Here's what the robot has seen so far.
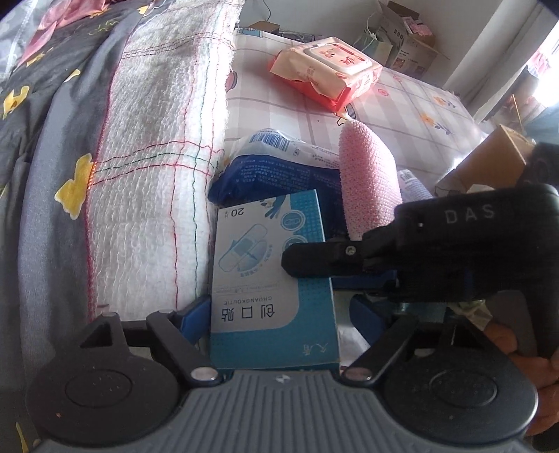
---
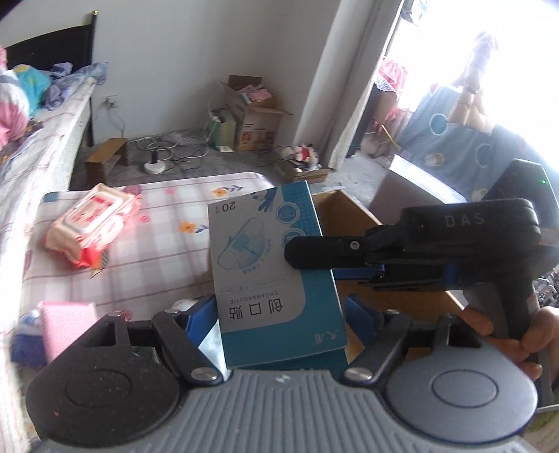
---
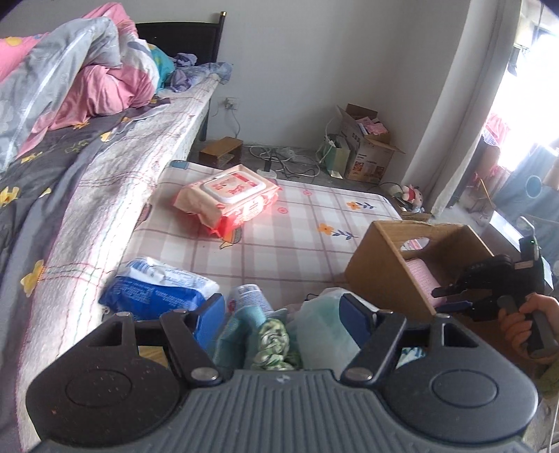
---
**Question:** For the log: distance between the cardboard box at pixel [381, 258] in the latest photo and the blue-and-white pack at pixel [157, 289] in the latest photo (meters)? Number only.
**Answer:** 0.294

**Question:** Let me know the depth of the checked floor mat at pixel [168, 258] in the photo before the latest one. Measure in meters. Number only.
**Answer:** 0.426

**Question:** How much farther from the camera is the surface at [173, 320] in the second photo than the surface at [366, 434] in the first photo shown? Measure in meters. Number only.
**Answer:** 0.048

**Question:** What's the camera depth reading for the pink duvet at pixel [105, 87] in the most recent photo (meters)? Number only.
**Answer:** 0.610

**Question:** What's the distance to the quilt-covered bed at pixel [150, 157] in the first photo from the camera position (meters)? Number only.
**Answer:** 0.165

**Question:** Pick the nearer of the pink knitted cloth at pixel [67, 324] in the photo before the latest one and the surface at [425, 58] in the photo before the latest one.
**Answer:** pink knitted cloth at pixel [67, 324] in the photo before the latest one

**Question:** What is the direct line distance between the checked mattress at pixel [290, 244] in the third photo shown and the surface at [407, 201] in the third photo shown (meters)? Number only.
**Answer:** 1.343

